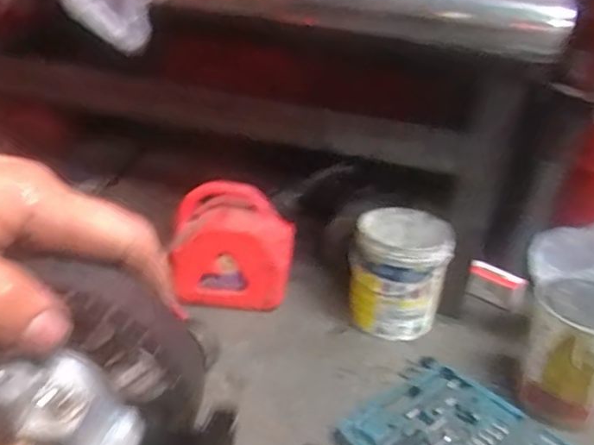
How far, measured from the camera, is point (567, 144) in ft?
4.443

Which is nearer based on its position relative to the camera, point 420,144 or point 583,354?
point 583,354

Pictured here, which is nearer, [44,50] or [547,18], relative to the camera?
[547,18]

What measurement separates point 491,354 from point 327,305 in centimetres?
34.9

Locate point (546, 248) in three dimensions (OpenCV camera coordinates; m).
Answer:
(0.497, 0.053, 1.307)

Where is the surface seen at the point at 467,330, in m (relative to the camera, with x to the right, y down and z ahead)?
(0.353, 0.224, 1.351)

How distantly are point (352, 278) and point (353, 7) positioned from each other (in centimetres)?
50.2

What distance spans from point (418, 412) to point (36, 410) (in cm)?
91.7

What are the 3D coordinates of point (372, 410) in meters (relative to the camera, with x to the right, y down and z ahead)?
(0.123, 0.306, 1.062)

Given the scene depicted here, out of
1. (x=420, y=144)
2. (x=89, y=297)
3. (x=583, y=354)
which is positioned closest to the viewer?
(x=89, y=297)

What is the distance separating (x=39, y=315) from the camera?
0.226 meters

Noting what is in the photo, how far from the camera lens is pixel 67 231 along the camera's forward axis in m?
0.243

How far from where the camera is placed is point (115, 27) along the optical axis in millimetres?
1174

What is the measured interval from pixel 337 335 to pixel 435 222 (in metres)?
0.301

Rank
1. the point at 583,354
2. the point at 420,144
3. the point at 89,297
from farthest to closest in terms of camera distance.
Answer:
the point at 420,144, the point at 583,354, the point at 89,297

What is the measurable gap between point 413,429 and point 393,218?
457mm

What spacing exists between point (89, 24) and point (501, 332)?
0.989m

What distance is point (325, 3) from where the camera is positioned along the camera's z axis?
114.4 cm

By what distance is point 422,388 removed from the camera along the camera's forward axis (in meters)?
1.128

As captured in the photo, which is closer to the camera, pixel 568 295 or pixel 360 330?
pixel 568 295

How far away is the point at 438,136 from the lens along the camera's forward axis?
1.291m

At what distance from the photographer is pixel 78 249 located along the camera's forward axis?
0.246m

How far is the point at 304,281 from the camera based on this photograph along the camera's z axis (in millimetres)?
1473
